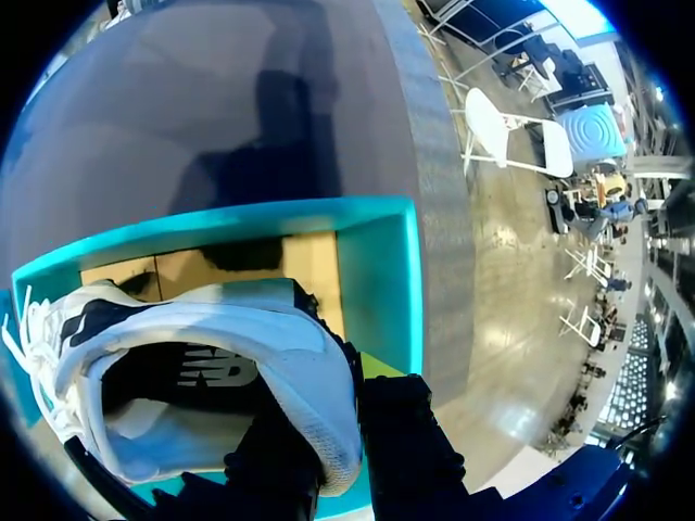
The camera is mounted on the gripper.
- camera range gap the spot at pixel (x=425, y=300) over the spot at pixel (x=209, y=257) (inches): 4.0
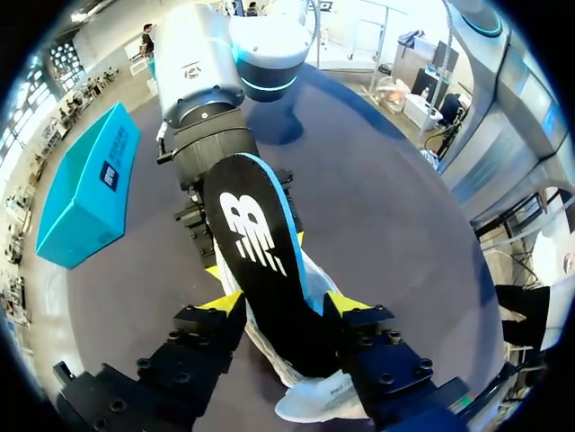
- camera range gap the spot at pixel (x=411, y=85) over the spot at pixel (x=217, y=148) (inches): 57.2
